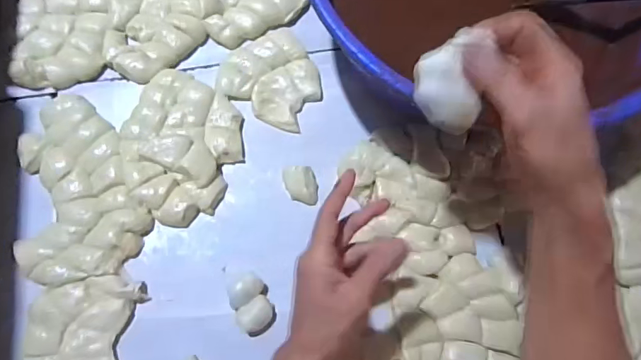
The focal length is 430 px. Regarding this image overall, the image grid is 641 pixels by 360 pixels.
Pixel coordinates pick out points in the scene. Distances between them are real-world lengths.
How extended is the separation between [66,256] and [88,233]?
32 mm

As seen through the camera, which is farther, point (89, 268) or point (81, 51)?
point (81, 51)

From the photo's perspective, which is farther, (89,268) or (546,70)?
(89,268)

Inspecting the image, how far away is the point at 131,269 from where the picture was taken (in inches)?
18.30

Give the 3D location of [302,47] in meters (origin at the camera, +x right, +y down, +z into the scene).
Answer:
(-0.024, -0.168, 0.546)

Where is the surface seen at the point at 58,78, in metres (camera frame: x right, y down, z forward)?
(-0.318, -0.122, 0.510)

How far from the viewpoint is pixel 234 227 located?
0.500m

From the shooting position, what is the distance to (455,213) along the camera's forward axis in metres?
0.520

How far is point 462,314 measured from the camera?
47.3 centimetres

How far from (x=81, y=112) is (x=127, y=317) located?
24.4 centimetres

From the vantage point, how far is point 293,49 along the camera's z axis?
54.4cm

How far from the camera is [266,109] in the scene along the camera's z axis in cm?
52.3

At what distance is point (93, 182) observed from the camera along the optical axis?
18.74 inches

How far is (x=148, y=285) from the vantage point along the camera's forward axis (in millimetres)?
468

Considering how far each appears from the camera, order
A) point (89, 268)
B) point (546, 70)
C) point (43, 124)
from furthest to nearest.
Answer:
point (43, 124), point (89, 268), point (546, 70)

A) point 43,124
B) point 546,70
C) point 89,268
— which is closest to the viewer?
point 546,70

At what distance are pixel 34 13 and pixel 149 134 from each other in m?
0.222

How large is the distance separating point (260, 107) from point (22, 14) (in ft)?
1.032

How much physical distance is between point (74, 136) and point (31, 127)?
0.057 metres

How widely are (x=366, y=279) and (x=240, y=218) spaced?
0.694ft

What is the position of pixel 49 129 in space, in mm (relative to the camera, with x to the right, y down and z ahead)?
(-319, -59, 492)

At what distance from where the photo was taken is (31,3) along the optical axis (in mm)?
526
